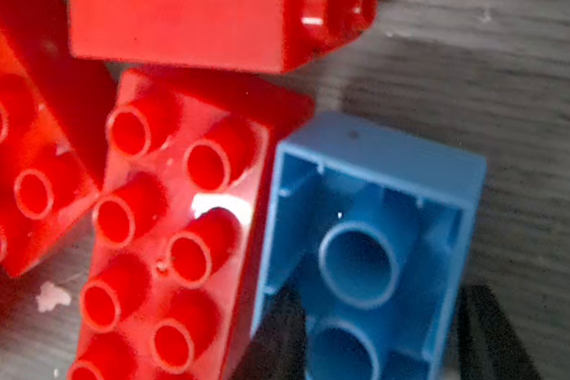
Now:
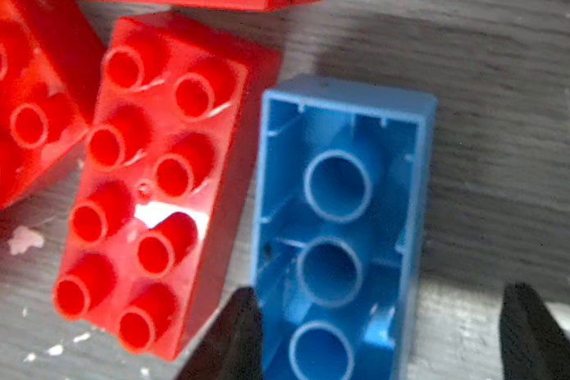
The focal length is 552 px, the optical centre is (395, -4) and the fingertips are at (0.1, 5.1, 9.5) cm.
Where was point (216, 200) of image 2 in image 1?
[240, 283]
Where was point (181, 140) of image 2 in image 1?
[196, 216]
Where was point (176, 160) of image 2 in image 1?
[191, 239]
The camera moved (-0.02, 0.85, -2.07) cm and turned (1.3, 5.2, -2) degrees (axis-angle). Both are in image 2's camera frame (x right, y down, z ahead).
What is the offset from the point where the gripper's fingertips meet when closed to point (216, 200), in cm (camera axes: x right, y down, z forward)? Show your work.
Match in image 1: (240, 283)
Lens distortion: small
Without the rotation = (240, 283) rotated by (-1.3, -5.2, 2) degrees = (171, 302)
Shift in y = 302 − 200 = 102 px
Pixels from centre = 302 − (-4) = 306 px
Depth = (focal length × move down − pixels from centre × move ahead) / shift = (552 × 0.85 − 306 × (-2.07)) / 102 = (469.2 − (-633.42)) / 102 = 1102.62 / 102 = 10.8 cm
Right of the camera ≈ -3.5 cm
Down from the camera ≈ 3.7 cm
Offset = (right, down, depth) − fingertips = (-3.5, 3.7, 10.8) − (0.1, 5.1, 9.5) = (-3.6, -1.4, 1.3) cm
Is that point where the fingertips would close? no
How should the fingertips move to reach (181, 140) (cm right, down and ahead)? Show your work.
Match in image 1: (196, 216)
Lens distortion: small
Without the rotation = (196, 216) rotated by (-1.3, -5.2, 2) degrees = (127, 231)
Shift in y = 231 − 140 = 91 px
Pixels from centre = 231 − (-4) = 235 px
Depth = (focal length × move down − pixels from centre × move ahead) / shift = (552 × 0.85 − 235 × (-2.07)) / 91 = (469.2 − (-486.45)) / 91 = 955.65 / 91 = 10.5 cm
Right of the camera = (x − centre x) × depth / focal length = (181 − 395) × 10.5 / 552 = -4.1 cm
Down from the camera = (y − centre y) × depth / focal length = (140 − (-4)) × 10.5 / 552 = 2.7 cm
Offset = (right, down, depth) − fingertips = (-4.1, 2.7, 10.5) − (0.1, 5.1, 9.5) = (-4.2, -2.4, 1.0) cm
Is that point where the fingertips would close? no
